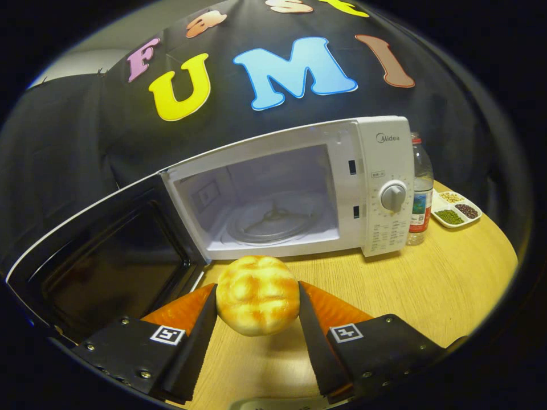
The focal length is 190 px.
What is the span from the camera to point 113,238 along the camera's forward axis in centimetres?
16.2

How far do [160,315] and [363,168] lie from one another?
0.248 metres

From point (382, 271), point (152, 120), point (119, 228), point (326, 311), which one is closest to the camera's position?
point (326, 311)

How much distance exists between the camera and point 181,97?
54.0cm

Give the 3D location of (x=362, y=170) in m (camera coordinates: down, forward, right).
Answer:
(-0.048, 0.205, 0.108)

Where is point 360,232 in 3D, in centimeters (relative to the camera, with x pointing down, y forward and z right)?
(4.7, 26.3, 13.6)

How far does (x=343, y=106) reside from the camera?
44.9cm

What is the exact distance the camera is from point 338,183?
230mm

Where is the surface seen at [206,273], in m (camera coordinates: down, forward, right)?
(0.156, 0.330, -0.131)

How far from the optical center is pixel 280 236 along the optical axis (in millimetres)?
320

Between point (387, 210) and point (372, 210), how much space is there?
0.92 inches

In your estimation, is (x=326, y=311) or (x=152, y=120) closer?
(x=326, y=311)

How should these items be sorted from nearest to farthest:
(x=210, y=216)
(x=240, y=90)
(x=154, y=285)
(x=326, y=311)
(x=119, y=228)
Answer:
(x=326, y=311) → (x=119, y=228) → (x=154, y=285) → (x=210, y=216) → (x=240, y=90)

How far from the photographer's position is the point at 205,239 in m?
0.329

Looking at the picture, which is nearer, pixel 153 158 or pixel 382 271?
pixel 382 271

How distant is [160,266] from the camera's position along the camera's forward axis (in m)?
0.235

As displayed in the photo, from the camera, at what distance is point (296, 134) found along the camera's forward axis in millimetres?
201

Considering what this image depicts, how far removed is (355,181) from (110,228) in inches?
12.48

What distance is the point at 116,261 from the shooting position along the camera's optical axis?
0.158 meters

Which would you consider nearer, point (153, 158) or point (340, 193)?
point (340, 193)

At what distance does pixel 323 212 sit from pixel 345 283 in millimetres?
171

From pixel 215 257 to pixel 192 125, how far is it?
0.555 metres

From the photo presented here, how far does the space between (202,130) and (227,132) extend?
10.3 centimetres
